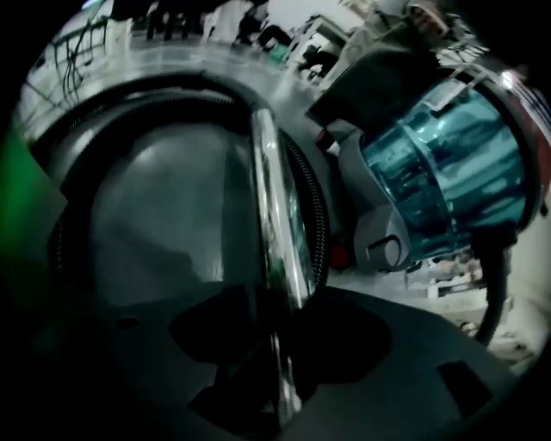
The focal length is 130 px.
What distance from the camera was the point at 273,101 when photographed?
0.325m

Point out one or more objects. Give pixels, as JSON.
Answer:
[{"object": "vacuum cleaner", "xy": [439, 173]}]

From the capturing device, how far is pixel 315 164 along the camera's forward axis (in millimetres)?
287

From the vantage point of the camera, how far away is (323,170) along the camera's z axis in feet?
0.961
